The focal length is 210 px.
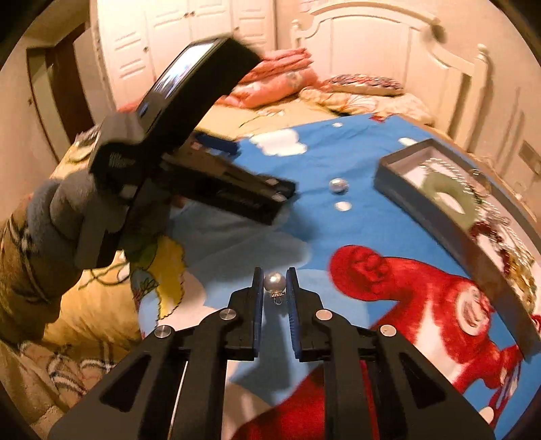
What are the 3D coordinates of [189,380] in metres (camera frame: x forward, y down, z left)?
(0.043, 0.044, 0.024)

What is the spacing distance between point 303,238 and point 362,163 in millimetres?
137

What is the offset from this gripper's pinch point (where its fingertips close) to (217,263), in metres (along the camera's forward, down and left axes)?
(0.022, -0.007, 0.042)

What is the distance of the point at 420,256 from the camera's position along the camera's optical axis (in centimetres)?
14.2

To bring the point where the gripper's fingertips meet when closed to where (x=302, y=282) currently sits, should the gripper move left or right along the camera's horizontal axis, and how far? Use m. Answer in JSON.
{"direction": "right", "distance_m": 0.020}

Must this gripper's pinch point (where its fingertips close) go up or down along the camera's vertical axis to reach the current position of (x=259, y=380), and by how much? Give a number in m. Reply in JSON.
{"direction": "down", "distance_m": 0.054}

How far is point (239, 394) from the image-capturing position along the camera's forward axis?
0.090 metres

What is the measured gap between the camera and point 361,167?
223 mm

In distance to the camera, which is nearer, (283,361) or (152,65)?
(283,361)

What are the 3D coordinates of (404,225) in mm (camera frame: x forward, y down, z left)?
(165, 1, -122)

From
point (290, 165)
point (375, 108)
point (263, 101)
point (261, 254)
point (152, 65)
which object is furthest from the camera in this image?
point (152, 65)

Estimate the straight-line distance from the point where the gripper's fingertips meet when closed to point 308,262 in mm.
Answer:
33

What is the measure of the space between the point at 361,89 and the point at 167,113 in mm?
921

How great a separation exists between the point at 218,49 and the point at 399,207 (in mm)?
199

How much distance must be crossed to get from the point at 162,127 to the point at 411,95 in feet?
3.740

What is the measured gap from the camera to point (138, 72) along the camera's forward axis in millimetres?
1221

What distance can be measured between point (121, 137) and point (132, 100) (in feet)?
6.949

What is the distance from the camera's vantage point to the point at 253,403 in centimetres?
8.6

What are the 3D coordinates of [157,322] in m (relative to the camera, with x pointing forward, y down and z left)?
(0.122, 0.071, 0.083)

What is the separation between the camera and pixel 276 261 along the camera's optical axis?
0.493 ft

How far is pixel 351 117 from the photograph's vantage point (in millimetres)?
330

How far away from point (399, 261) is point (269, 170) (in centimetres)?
16.0

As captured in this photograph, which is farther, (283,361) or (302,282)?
(302,282)

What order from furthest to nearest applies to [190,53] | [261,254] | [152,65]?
[152,65], [261,254], [190,53]

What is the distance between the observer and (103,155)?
76 mm

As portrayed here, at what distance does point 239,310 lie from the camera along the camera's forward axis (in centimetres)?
8.3

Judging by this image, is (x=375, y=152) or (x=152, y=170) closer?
(x=152, y=170)
